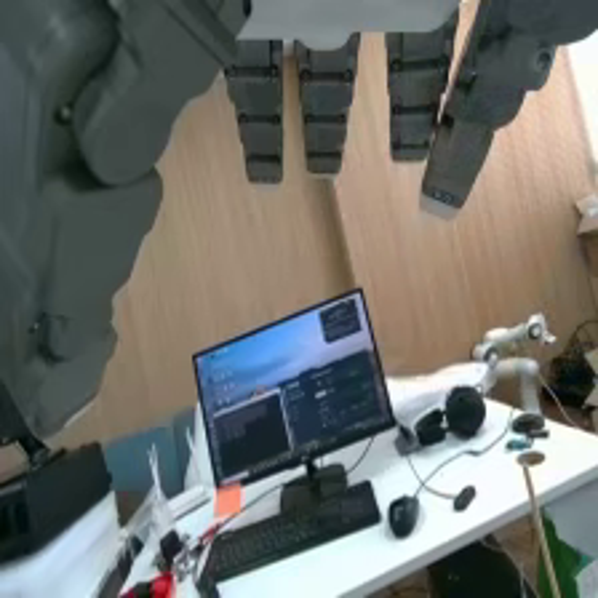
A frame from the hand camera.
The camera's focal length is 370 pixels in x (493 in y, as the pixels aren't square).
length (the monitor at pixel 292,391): 527 mm
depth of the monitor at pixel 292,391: 1079 mm
